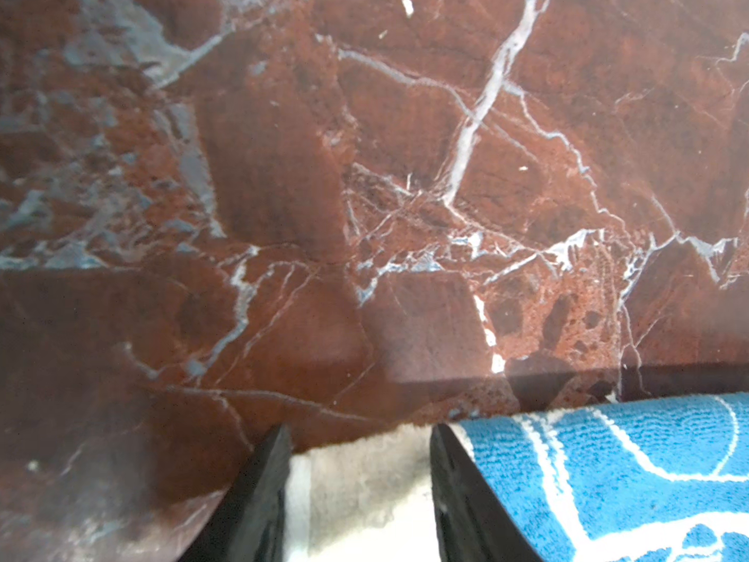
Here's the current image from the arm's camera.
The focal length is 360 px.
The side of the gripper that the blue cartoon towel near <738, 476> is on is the right.
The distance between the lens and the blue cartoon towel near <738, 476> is 15.2 centimeters.
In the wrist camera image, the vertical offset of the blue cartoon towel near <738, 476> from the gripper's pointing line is 6.4 centimeters down.
